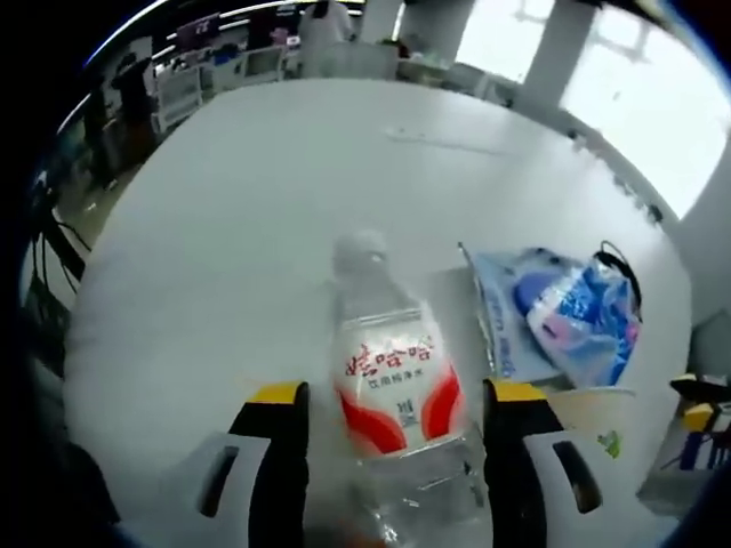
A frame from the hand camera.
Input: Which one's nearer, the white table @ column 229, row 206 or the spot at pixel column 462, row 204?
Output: the white table @ column 229, row 206
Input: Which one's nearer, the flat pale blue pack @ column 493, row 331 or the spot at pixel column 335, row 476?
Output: the spot at pixel column 335, row 476
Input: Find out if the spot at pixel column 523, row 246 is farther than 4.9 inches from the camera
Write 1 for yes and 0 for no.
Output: 1
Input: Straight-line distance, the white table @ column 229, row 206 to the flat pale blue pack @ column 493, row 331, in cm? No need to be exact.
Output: about 25 centimetres
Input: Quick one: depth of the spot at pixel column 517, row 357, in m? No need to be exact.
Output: about 0.14 metres
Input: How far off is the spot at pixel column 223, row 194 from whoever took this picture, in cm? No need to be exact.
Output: about 20 centimetres
